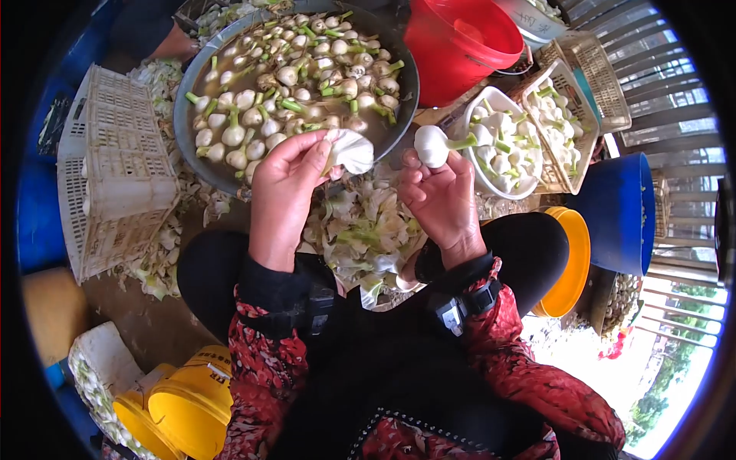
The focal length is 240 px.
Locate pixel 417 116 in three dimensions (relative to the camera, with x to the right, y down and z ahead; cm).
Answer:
(13.5, -36.6, 67.3)

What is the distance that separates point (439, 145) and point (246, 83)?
524 millimetres

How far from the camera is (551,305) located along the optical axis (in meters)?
0.508

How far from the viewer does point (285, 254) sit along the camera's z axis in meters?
0.213

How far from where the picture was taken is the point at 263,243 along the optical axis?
0.633ft

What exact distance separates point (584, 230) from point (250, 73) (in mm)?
1011

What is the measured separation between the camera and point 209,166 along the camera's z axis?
1.376ft

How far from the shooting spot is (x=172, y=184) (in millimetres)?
425

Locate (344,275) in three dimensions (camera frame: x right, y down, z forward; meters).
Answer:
(-0.081, 0.117, 0.626)

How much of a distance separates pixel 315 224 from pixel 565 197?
110.3cm

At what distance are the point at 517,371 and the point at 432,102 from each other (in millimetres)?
738

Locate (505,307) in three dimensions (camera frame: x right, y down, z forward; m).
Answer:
(0.180, 0.104, 0.276)

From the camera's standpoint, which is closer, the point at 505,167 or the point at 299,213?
the point at 299,213

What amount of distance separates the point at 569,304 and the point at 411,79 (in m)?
0.753

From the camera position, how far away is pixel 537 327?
851 mm

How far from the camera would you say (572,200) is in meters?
0.788

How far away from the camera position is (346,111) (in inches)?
19.43

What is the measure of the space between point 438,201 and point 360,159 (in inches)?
4.65

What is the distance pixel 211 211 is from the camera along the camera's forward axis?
576 mm

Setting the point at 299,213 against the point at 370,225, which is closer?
the point at 299,213
